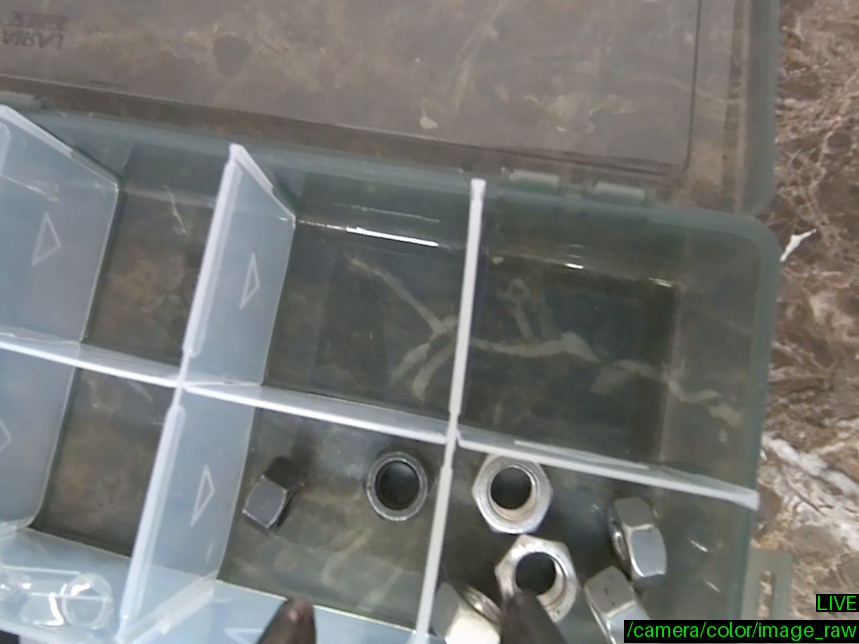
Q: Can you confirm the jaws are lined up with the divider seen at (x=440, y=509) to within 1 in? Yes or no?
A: yes
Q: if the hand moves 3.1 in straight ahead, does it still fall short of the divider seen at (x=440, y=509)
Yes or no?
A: no
